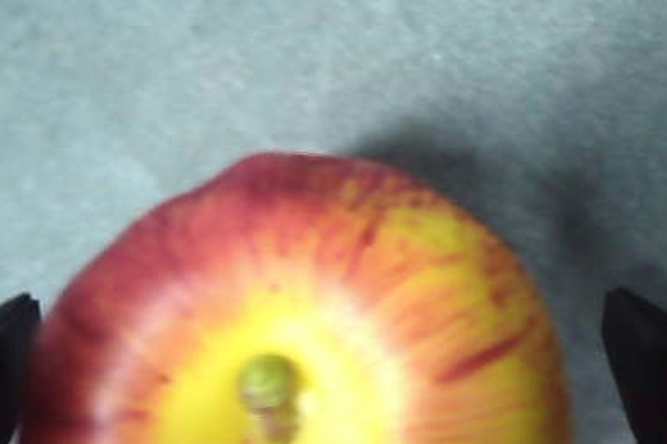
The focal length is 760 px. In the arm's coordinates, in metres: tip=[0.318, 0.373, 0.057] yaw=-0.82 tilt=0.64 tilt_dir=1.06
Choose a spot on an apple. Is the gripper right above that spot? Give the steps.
Apple: at (305, 356)
Where the gripper would land: (327, 316)
Error right in the image ~ 0.004 m
Error up in the image ~ -0.004 m
Image right, in the arm's axes = (cos(yaw), sin(yaw)) = (cos(-0.82), sin(-0.82)) = (0.682, -0.731)
Image up, in the arm's axes = (-sin(yaw), cos(yaw)) = (0.731, 0.682)
Move = error right * image right + error up * image up = 0.004 * (0.682, -0.731) + (-0.004) * (0.731, 0.682) = (0.000, -0.006) m
Target = tip + move = (0.318, 0.373) + (0.000, -0.006) = (0.318, 0.367) m
Length of the move = sqrt(0.000**2 + (-0.006)**2) = 0.006 m
Lined up (within 0.02 m)? 0.006 < 0.02, so yes
